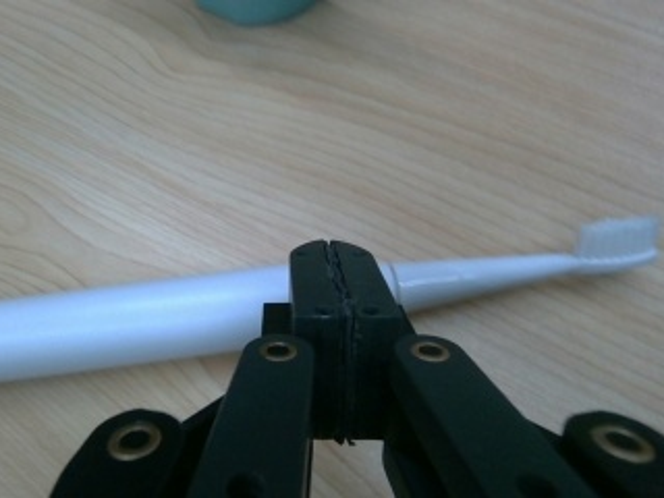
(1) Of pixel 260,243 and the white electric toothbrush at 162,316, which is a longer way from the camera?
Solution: Pixel 260,243.
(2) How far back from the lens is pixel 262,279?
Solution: ~0.137 m.
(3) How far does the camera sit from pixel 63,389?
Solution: ~0.136 m.
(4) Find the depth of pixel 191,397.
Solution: ~0.136 m.
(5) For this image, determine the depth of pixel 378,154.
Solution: ~0.178 m.
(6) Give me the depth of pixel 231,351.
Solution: ~0.142 m.
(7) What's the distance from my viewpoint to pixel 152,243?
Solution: ~0.159 m.
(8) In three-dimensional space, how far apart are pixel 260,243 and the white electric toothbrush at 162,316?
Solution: ~0.045 m.
